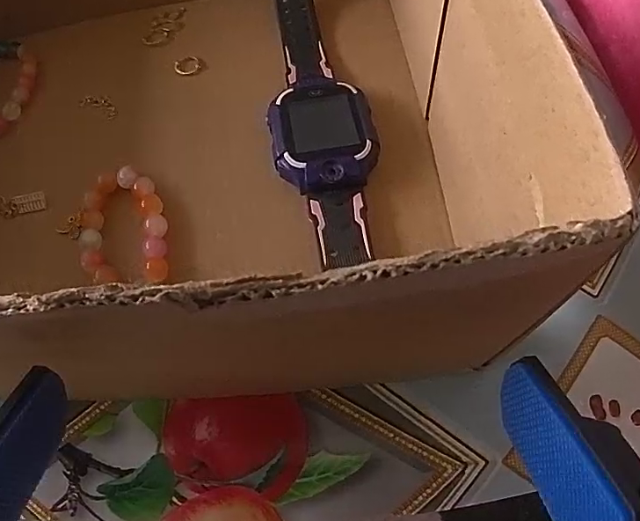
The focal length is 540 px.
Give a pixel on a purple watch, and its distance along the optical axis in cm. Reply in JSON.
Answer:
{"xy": [317, 131], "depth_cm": 21.1}

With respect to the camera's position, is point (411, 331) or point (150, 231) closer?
point (411, 331)

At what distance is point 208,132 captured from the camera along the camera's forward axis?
0.231 m

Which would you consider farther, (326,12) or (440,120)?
(326,12)

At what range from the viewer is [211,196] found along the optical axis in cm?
21.8

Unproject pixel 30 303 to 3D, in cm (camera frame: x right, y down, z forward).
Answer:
(-5.0, 0.8, 8.5)

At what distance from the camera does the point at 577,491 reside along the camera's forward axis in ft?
0.249

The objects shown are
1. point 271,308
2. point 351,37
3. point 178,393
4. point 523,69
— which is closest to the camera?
point 271,308

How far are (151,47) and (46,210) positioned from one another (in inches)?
4.02

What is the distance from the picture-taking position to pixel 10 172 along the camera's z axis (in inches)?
8.93

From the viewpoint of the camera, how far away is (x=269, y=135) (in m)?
0.229

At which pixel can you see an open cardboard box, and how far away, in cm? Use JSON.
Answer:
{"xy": [506, 77], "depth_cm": 12.9}

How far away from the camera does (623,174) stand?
8.4 centimetres

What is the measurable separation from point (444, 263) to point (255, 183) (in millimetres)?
147

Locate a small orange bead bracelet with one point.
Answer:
[123,227]

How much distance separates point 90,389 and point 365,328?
0.102 metres

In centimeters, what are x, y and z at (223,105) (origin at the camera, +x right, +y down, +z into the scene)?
(-4.4, -7.1, 23.7)

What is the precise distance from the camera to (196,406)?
18.4cm

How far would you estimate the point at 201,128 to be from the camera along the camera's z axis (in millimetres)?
232

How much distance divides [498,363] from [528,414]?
90 millimetres
